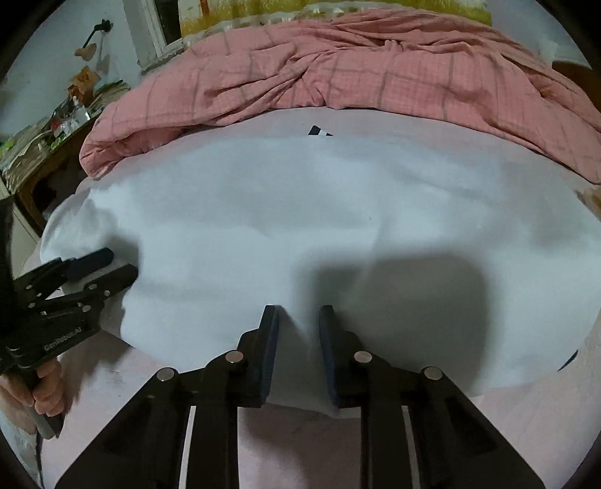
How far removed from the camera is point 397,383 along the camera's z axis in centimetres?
6.1

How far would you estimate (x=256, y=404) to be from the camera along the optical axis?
63mm

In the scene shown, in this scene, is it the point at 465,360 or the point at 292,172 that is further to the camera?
the point at 292,172

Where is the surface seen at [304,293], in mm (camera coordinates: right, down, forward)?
(3, 22, 124)

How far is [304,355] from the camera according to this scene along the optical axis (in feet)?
0.358

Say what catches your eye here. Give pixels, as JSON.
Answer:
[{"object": "cluttered wooden table", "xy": [40, 150]}]

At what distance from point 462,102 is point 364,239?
14.31 inches

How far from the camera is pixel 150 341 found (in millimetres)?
125

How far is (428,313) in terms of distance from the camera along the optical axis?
0.358 ft

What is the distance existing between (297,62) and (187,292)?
0.491 metres

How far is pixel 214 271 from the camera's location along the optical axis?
144mm

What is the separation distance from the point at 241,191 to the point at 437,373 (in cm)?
16.2

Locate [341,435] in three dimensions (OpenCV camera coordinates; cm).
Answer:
(2.0, 8.9, 8.6)

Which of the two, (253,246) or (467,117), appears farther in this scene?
(467,117)

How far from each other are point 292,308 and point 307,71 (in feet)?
1.517

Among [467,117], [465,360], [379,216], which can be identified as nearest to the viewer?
[465,360]

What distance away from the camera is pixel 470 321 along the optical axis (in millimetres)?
104

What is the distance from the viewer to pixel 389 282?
119 mm
